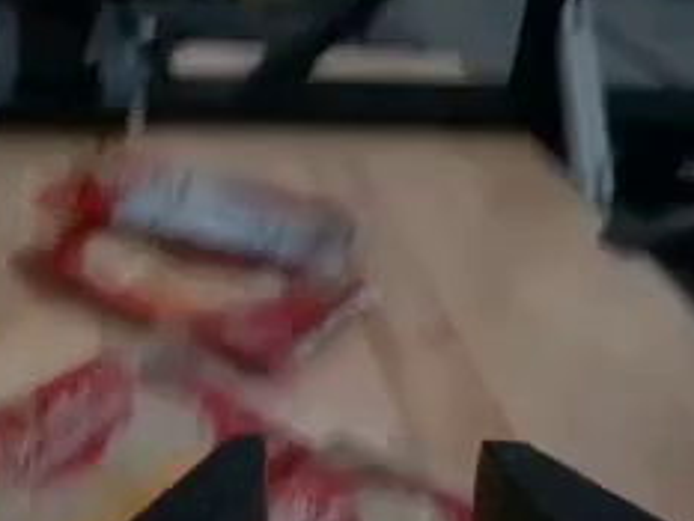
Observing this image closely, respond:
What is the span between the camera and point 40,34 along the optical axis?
681mm

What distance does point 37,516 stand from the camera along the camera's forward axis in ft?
1.143

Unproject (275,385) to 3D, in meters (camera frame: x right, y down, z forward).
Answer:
(-0.034, 0.059, 0.452)

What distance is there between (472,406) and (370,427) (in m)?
0.053

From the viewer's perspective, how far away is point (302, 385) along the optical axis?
0.455m

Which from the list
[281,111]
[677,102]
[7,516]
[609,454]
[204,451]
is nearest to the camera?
[7,516]

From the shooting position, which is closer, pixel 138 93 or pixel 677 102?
pixel 138 93

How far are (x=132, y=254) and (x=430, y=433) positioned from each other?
200 millimetres

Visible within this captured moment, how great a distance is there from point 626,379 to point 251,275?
20.1cm

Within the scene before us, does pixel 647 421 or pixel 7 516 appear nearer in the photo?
pixel 7 516

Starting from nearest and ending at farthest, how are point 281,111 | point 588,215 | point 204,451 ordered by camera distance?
point 204,451 → point 588,215 → point 281,111

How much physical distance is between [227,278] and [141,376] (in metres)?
0.097

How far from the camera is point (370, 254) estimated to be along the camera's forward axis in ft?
1.895

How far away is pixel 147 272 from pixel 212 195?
79 mm

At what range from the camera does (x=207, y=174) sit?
650mm

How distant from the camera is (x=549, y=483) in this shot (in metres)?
0.091

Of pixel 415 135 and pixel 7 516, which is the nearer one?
pixel 7 516

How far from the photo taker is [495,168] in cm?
71.6

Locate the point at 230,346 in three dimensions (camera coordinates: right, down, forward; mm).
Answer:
(-55, 41, 454)

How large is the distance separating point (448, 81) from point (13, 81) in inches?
13.71

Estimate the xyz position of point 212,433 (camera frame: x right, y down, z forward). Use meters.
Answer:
(-0.057, 0.074, 0.404)

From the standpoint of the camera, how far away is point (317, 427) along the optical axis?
0.429 metres

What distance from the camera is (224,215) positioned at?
551mm
